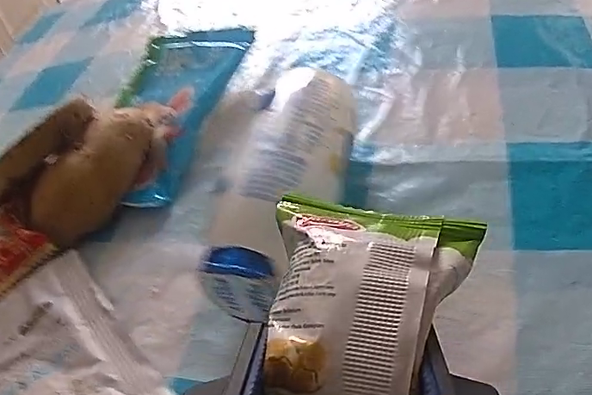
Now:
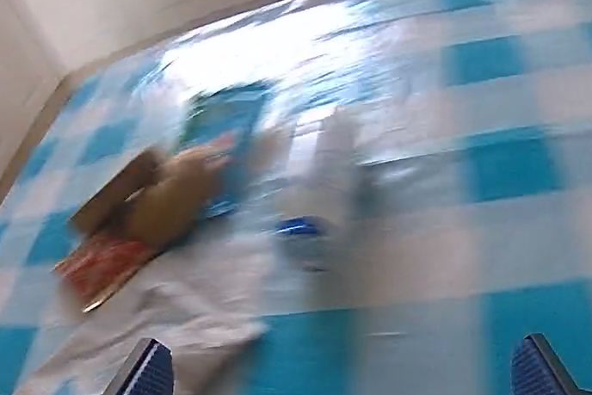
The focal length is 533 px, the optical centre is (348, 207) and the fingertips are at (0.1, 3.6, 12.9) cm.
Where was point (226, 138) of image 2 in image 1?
[183, 98]
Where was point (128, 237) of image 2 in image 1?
[27, 223]
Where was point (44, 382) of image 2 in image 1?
out of view
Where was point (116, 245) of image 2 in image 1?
[8, 233]
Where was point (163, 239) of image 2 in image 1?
[74, 230]
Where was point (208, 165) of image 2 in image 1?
[150, 133]
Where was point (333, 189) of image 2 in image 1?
[302, 204]
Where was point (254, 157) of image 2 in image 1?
[216, 128]
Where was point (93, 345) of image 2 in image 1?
out of view
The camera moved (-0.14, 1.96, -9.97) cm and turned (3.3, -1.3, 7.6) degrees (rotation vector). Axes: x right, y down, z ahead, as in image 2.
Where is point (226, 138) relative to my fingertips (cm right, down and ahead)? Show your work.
In image 1: (183, 98)
Lens distortion: too large to triangulate
Depth ~ 36.8 cm
Right of the camera ~ -8.6 cm
Down from the camera ~ -4.9 cm
From the fingertips = (right, down, depth) - fingertips = (-8.6, -4.9, 36.8) - (0.1, 3.6, 12.9) = (-8.7, -8.5, 23.9) cm
Between the fingers? no
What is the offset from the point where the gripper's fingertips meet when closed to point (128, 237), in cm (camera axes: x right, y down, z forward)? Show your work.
In image 1: (27, 223)
Lens distortion: too large to triangulate
Depth ~ 31.8 cm
Right of the camera ~ -14.0 cm
Down from the camera ~ 1.9 cm
From the fingertips = (right, down, depth) - fingertips = (-14.0, 1.9, 31.8) - (0.1, 3.6, 12.9) = (-14.1, -1.7, 18.9) cm
Between the fingers? no
